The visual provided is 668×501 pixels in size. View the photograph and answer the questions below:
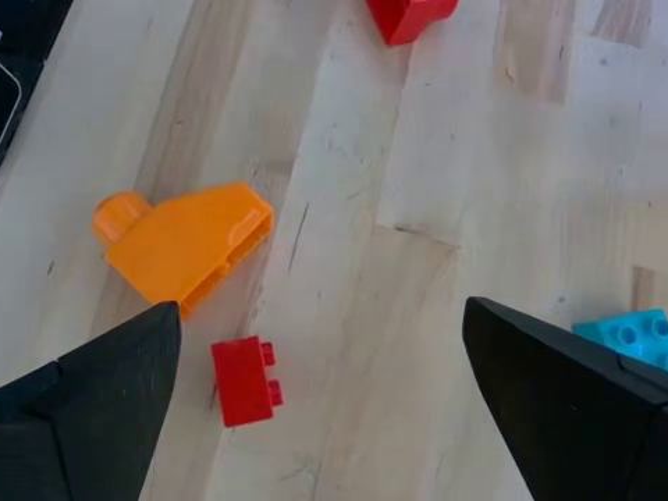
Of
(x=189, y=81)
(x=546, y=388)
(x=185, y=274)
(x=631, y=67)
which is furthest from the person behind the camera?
(x=631, y=67)

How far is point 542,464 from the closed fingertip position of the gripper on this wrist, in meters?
0.049

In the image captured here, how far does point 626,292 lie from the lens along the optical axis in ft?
0.781

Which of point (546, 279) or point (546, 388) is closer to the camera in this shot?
point (546, 388)

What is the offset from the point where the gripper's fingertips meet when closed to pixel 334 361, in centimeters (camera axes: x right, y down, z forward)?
(0.0, 3.3, 10.1)

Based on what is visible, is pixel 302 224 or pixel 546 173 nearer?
pixel 302 224

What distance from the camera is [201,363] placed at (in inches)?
7.96

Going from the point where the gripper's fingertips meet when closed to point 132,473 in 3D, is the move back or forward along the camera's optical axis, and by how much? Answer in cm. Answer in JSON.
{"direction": "back", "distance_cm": 3.2}

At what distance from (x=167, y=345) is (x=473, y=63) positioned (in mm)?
235

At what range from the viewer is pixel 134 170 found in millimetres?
219

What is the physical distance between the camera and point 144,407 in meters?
0.081

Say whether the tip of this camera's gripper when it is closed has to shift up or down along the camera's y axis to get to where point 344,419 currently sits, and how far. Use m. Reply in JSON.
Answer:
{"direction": "down", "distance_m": 0.058}

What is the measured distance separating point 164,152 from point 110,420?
18.0 centimetres

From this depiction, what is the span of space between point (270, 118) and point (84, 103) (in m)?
0.098

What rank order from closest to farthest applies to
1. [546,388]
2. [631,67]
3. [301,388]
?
[546,388] < [301,388] < [631,67]

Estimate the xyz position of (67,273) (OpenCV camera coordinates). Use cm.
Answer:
(-12.6, 1.1, 20.3)

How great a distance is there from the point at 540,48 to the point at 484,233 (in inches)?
4.61

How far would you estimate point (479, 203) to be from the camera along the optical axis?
0.784 ft

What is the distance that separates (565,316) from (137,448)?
0.212m

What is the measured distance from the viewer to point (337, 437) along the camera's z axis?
203mm

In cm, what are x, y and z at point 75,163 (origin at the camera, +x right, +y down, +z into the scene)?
(-13.0, -4.4, 21.6)

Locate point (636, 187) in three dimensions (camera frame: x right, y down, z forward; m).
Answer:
(0.158, -0.033, 0.253)

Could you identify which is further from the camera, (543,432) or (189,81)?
(189,81)

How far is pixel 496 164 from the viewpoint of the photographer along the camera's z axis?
245mm

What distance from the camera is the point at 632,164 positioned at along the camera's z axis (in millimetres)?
256

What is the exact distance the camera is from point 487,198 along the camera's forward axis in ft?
0.788

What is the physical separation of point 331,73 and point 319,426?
180 mm
